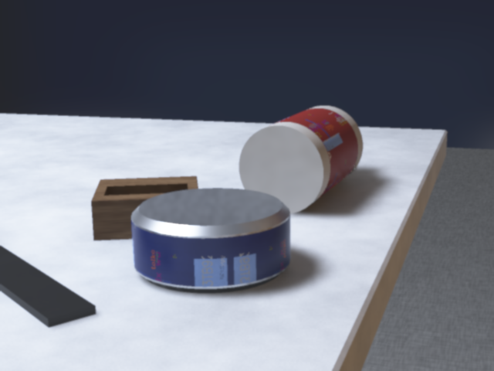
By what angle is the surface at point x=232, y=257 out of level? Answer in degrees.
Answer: About 90°.
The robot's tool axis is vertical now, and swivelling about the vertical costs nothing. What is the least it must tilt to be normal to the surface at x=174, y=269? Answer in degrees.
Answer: About 90°.
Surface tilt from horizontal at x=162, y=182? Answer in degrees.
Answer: About 2°.
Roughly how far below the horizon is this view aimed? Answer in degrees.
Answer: About 14°.
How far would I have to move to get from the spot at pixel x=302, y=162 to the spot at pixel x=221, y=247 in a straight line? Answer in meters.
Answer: About 0.148 m.
